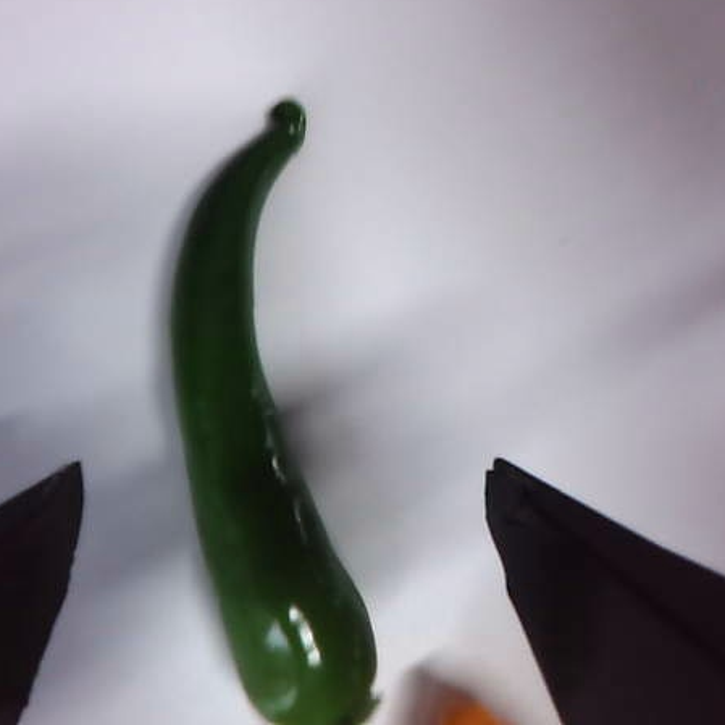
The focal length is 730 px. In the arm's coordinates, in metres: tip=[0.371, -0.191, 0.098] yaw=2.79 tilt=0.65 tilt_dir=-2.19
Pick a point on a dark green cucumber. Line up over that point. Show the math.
Dark green cucumber: pixel (244, 452)
Spot straight below the gripper: (251, 499)
Offset right in the image: about -0.002 m
Offset up in the image: about 0.011 m
Image right, in the arm's axes = (cos(yaw), sin(yaw)) = (cos(2.79), sin(2.79)) = (-0.939, 0.344)
Image up, in the arm's axes = (-sin(yaw), cos(yaw)) = (-0.344, -0.939)
Move = offset right * image right + offset up * image up = -0.002 * (-0.939, 0.344) + 0.011 * (-0.344, -0.939) = (-0.002, -0.011) m
Target = tip + move = (0.371, -0.191) + (-0.002, -0.011) = (0.369, -0.202) m
Distance to move = sqrt((-0.002)^2 + (-0.011)^2) = 0.011 m
Lined up before moving (within 0.02 m)? 0.011 < 0.02, so yes
